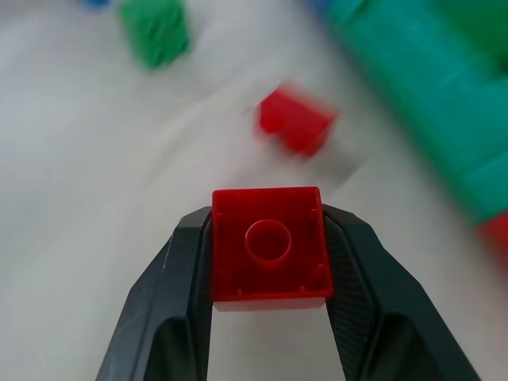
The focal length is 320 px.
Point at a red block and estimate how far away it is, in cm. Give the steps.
Position in the image: (291, 115)
Opposite edges: (263, 100), (326, 138)
Span in the image = sqrt((326 - 263)^2 + (138 - 100)^2) = 74 px
Actual span ≈ 3.5 cm
Depth = focal length * actual span / span in the image = 320 * 3.5 / 74 = 15.1 cm
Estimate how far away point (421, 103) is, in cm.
12.6
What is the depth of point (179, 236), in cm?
7.5
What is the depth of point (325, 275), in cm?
7.8
